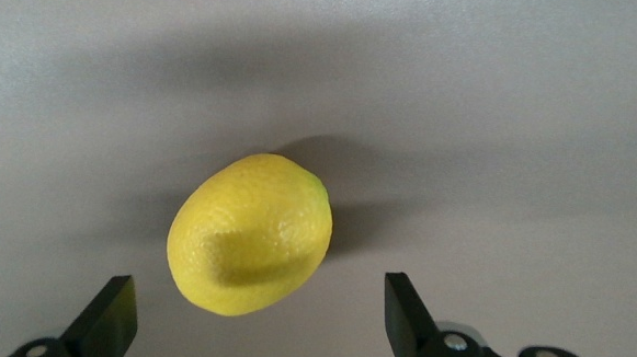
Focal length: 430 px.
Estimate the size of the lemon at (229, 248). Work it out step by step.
Real size ≈ 7.7 cm
Edge pixels: (176, 284), (323, 186)
Size in the image = sqrt((323 - 176)^2 + (284 - 186)^2) = 177 px
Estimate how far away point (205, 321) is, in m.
0.250
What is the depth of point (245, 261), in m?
0.169
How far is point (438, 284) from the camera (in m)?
0.229
